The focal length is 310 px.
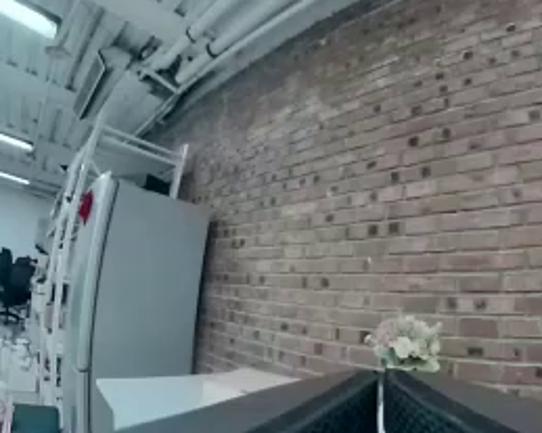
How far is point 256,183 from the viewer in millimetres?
1643

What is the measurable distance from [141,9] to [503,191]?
2555 mm

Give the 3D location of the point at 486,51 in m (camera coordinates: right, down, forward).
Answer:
(0.689, -0.582, 0.825)

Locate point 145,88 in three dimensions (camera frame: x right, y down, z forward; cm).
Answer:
(-111.3, -106.7, 270.3)

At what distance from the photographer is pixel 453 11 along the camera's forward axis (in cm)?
97.2

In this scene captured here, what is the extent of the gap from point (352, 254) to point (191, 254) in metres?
0.929

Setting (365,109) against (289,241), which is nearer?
(365,109)

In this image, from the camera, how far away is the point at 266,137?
1683mm

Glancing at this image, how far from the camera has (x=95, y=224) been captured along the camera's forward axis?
141.8 centimetres

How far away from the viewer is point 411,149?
3.199 ft

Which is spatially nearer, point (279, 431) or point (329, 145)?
point (279, 431)

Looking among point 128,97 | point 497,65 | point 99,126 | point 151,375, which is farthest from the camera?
point 128,97

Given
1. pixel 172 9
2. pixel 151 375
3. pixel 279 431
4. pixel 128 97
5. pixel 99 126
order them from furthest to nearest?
pixel 128 97
pixel 172 9
pixel 99 126
pixel 151 375
pixel 279 431

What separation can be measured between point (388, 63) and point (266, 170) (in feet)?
2.510

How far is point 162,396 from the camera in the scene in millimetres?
974

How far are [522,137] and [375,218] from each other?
1.767ft

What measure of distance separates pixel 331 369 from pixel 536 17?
1.415 meters

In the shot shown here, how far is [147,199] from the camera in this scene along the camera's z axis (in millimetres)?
1565

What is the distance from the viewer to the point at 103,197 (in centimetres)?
144.2

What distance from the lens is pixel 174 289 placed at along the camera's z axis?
1.610 m

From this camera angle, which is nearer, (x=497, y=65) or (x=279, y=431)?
(x=279, y=431)

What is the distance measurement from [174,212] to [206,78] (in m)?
1.583

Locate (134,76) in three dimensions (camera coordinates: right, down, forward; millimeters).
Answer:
(-1172, -1132, 2586)
